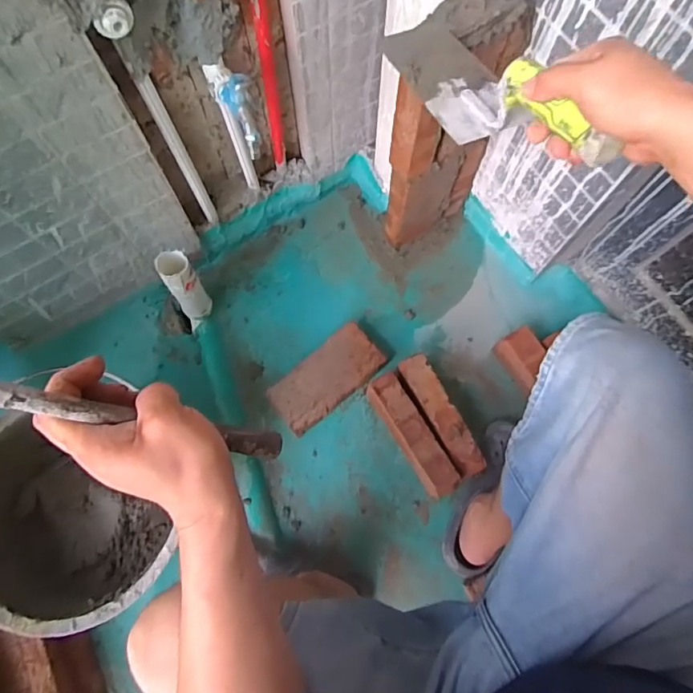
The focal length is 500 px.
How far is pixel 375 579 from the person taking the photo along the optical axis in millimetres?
838

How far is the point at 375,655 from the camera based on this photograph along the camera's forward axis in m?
0.485

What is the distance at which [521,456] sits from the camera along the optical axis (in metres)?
0.583

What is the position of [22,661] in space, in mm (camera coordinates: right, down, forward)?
(-464, 451, 710)

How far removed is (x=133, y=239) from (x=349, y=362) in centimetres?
41.6

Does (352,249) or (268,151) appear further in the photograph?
(352,249)

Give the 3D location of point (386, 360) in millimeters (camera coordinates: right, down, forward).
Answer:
(74, 26, 919)

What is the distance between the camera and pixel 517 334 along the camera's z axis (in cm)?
86.3

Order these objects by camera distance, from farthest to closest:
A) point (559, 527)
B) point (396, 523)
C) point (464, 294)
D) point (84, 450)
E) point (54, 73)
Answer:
point (464, 294)
point (396, 523)
point (54, 73)
point (559, 527)
point (84, 450)

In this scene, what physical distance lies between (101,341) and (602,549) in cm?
87.2

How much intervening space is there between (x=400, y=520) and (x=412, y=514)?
2.4 centimetres

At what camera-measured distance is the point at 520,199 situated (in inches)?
33.58

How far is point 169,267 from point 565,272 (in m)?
0.723

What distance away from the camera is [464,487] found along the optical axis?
0.859 m

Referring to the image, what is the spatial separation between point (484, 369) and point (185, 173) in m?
0.632

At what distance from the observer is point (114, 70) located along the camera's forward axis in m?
0.590

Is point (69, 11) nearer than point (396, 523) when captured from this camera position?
Yes

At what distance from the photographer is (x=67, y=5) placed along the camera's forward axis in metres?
0.484

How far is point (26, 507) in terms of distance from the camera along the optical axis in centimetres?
72.8

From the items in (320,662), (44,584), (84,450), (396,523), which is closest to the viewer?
(84,450)

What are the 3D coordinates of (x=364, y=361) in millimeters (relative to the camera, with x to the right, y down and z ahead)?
(33, 27, 904)

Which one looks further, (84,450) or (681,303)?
(681,303)

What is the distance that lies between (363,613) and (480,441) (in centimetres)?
42.7
